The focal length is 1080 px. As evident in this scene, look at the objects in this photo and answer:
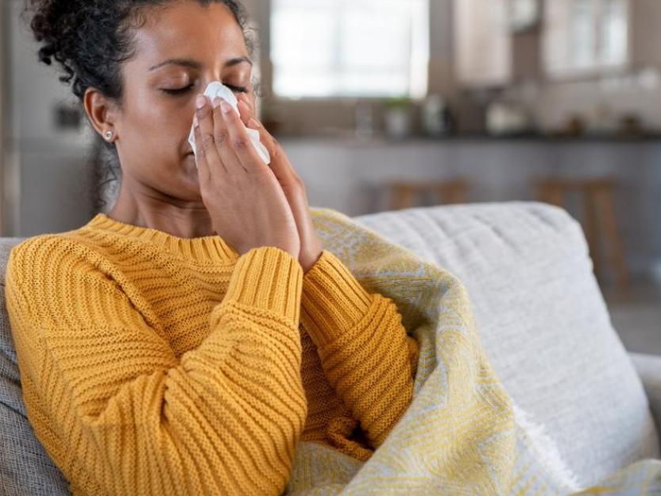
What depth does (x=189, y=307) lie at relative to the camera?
1.23m

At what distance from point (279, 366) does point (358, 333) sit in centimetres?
18

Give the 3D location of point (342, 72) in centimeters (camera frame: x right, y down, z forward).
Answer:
(10, -155, 958)

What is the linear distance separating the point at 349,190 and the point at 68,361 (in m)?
5.68

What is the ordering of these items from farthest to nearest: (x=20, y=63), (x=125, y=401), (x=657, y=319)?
(x=20, y=63) > (x=657, y=319) > (x=125, y=401)

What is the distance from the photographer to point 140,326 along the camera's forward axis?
1129mm

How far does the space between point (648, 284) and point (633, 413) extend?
17.6 feet

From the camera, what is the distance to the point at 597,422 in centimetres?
167

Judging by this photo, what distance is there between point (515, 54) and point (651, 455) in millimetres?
6798

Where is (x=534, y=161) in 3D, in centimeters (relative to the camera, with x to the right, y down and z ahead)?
(130, -55, 699)

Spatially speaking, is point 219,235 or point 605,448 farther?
point 605,448

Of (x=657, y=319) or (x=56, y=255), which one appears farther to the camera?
(x=657, y=319)

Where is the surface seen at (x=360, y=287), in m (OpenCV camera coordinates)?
(0.03, 0.04, 1.25)

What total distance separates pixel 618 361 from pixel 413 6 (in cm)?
808

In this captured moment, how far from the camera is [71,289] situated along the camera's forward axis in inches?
43.5

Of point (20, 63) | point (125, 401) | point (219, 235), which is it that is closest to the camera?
point (125, 401)

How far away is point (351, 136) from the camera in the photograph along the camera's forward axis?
7952mm

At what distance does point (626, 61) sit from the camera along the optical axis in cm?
686

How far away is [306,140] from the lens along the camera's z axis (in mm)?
6586

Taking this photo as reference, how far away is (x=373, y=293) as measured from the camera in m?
1.31

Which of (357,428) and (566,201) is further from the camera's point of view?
(566,201)

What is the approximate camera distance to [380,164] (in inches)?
265

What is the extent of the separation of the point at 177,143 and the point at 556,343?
0.73 m
